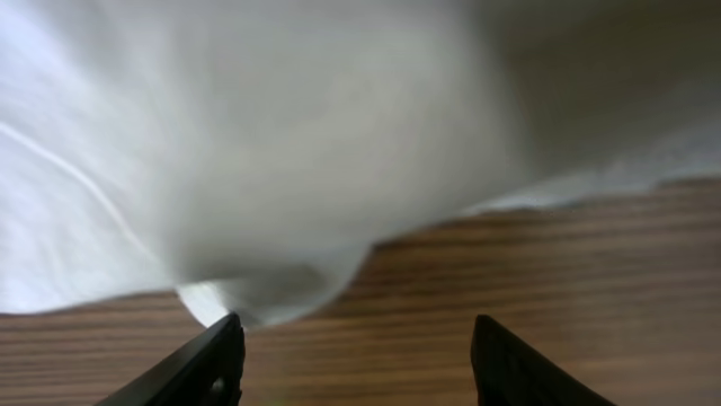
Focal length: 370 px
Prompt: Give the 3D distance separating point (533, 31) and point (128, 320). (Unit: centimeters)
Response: 14.3 cm

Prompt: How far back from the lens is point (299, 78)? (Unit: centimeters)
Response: 7.1 cm

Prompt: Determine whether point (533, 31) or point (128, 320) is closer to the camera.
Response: point (533, 31)

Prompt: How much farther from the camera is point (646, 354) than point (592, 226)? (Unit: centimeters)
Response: 4.7 cm

